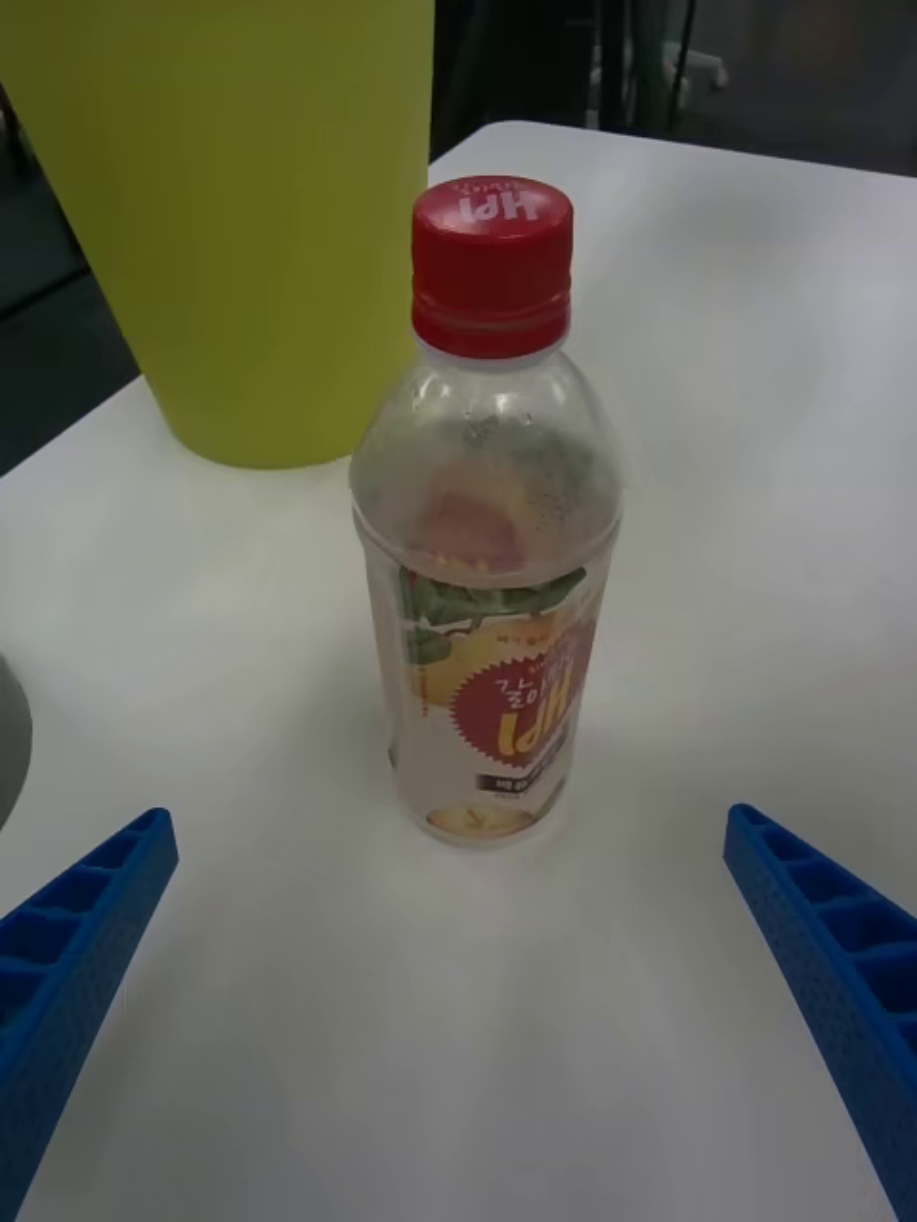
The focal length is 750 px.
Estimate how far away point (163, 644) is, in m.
0.34
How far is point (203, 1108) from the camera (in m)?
0.22
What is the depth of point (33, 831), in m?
0.28
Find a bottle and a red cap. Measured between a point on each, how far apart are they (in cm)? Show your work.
Bottle: pixel (488, 510), depth ≈ 15.8 cm
Red cap: pixel (486, 264), depth ≈ 13.2 cm
Offset across the image ≈ 4.0 cm
Depth offset = 15.8 - 13.2 = 2.6 cm
Straight-line distance = √(offset across the image² + depth offset²) = √(4.0² + 2.6²) = 4.8 cm
